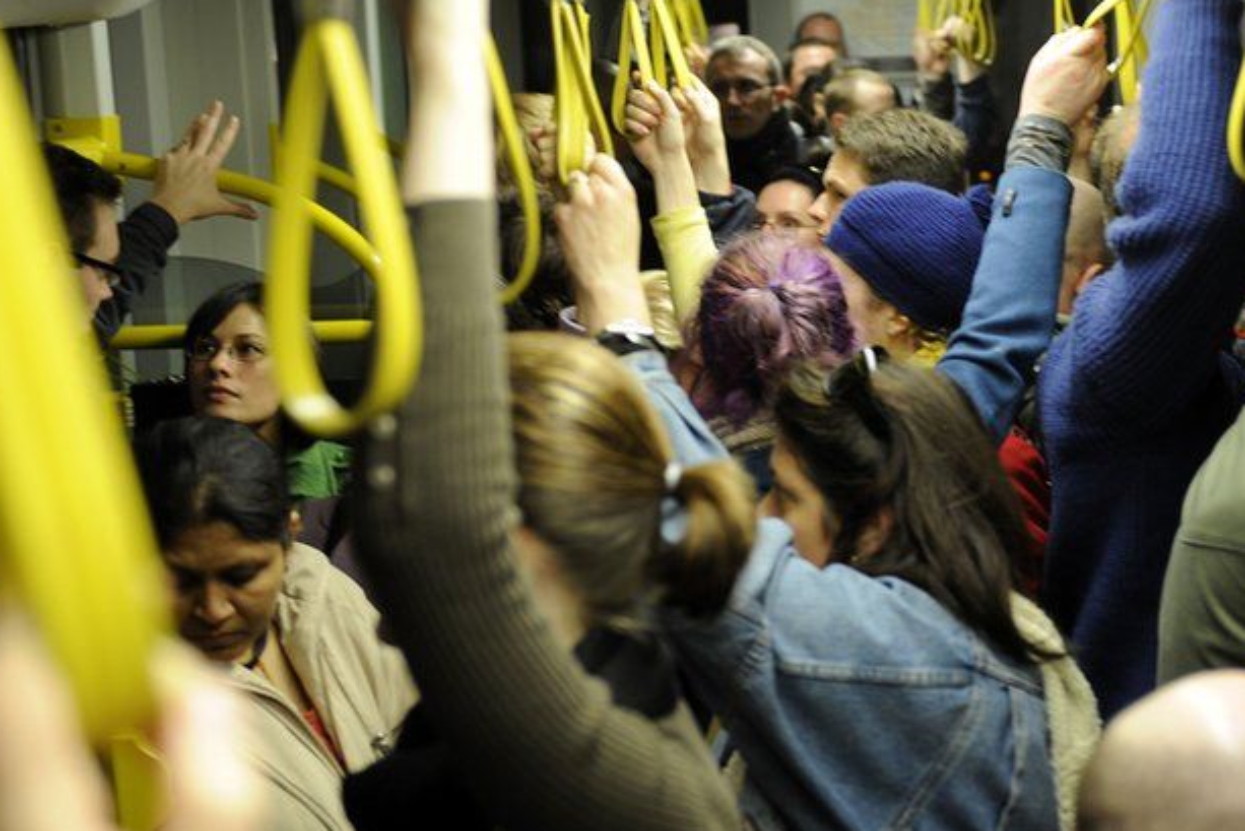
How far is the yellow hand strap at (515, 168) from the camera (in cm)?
147.7
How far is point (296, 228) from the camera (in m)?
0.967
